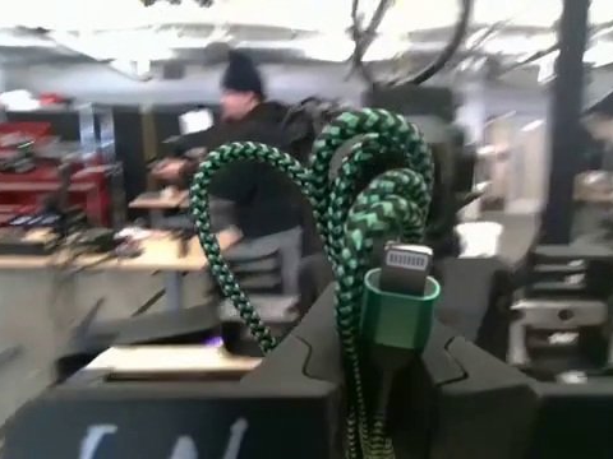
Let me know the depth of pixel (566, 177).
56.4 cm
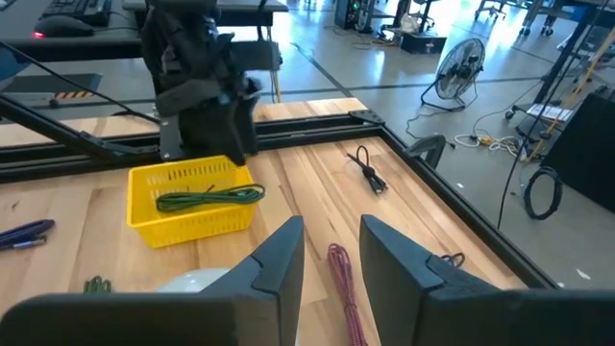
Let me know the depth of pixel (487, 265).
41.6 cm
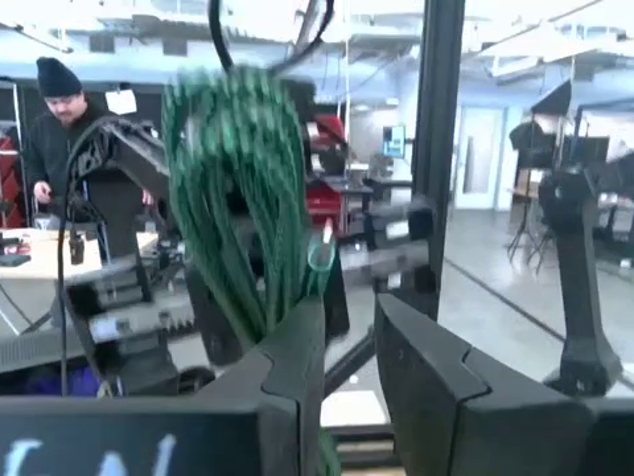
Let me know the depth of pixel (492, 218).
515.0 cm
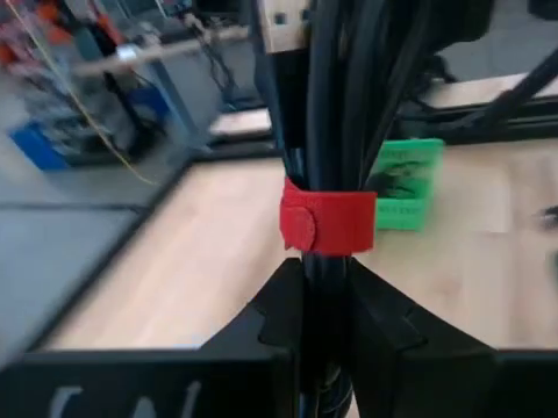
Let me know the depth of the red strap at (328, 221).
8.0 cm
